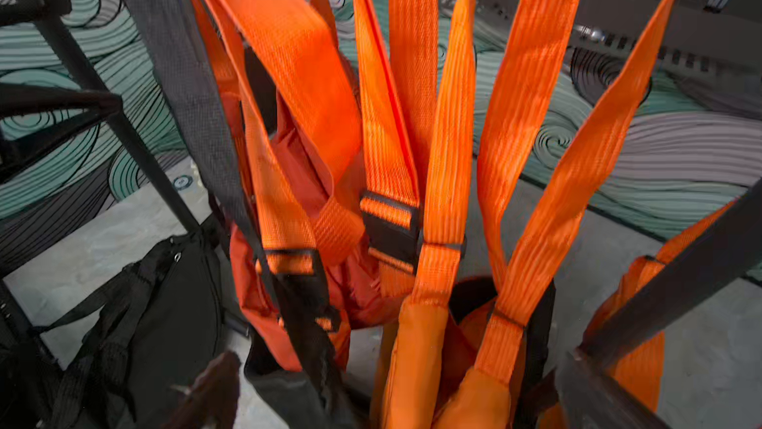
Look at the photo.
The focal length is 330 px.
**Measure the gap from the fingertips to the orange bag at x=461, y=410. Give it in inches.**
7.2 in

